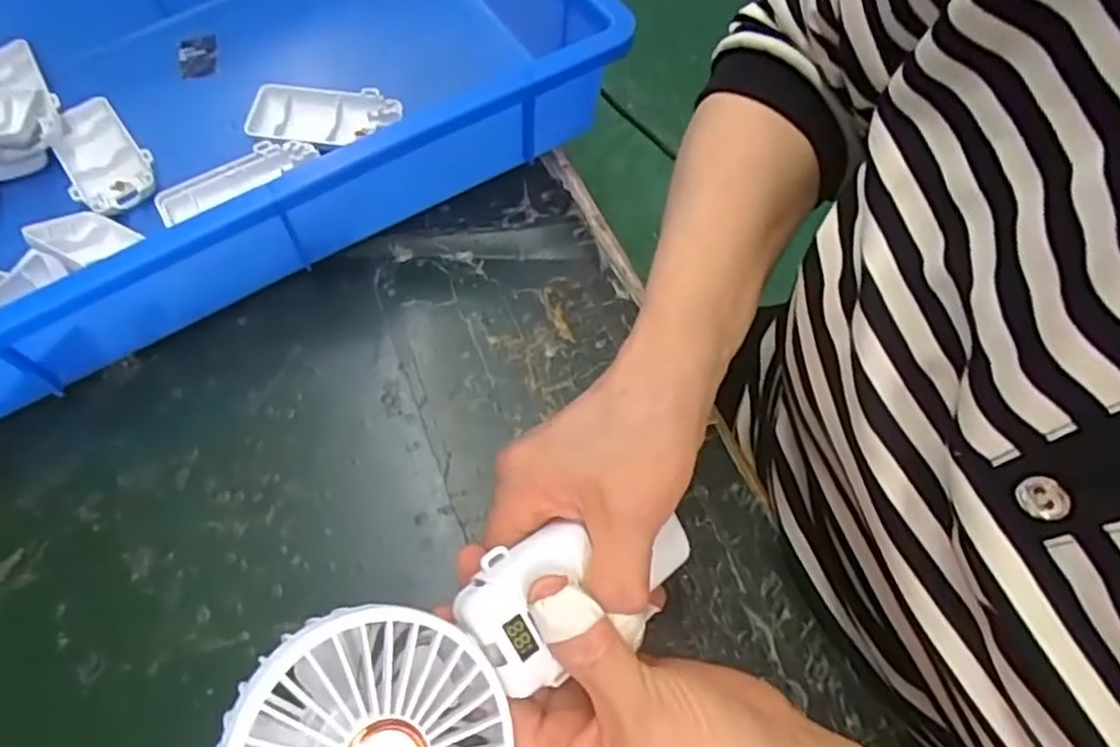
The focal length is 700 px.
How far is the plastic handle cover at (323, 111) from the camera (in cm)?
43.9
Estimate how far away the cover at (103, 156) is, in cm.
44.1
